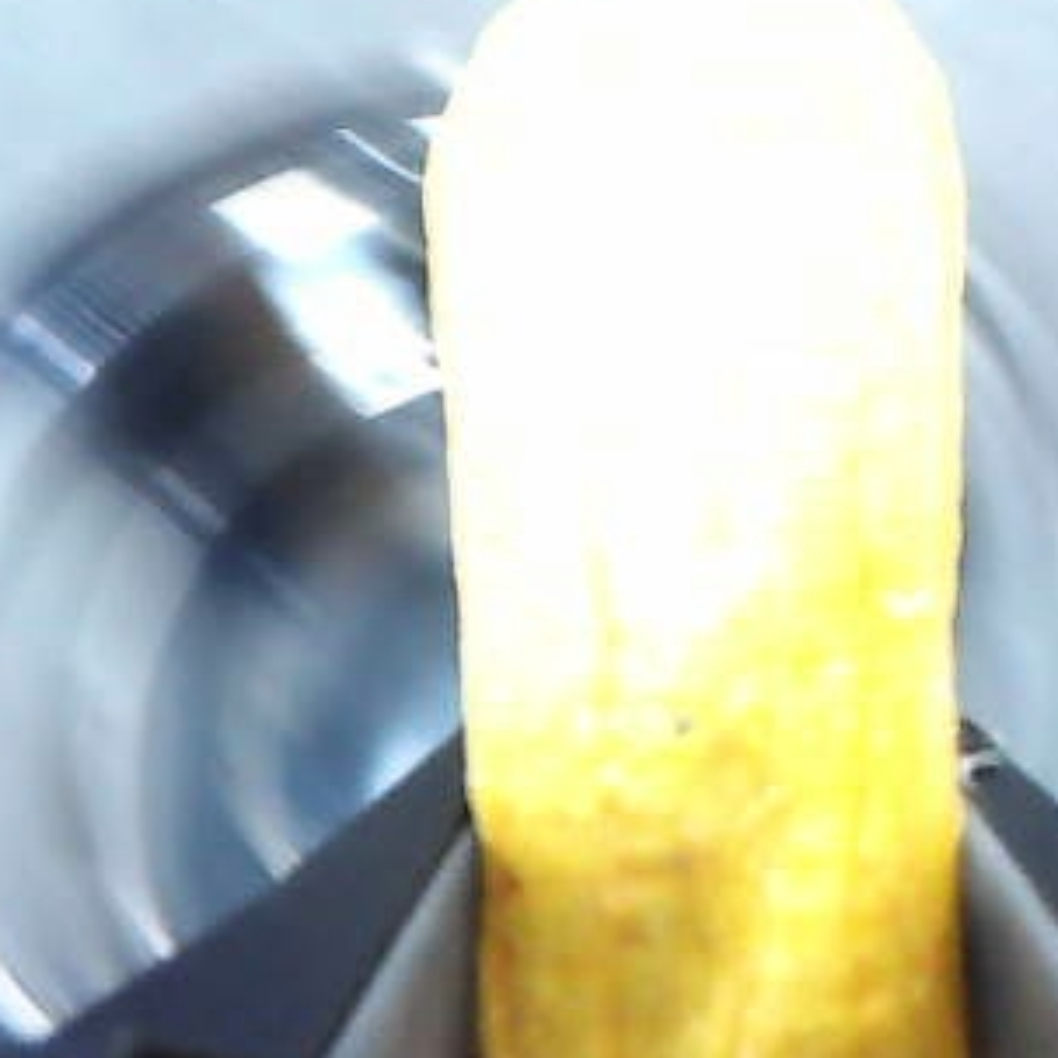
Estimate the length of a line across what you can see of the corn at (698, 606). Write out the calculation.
Real span ≈ 3.4 cm
Opposite edges: (459, 611), (955, 601)
Span in pixels = √((955 − 459)² + (611 − 601)²) = 496 px
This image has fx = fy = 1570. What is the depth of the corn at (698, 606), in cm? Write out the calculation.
Distance = focal length × real span / span in pixels = 1570 × 3.4 / 496 = 10.8 cm
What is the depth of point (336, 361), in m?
0.371
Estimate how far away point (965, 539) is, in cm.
43.0
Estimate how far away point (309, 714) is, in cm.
37.6
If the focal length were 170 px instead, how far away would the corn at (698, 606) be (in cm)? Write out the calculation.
Distance = focal length × real span / span in pixels = 170 × 3.4 / 496 = 1.2 cm
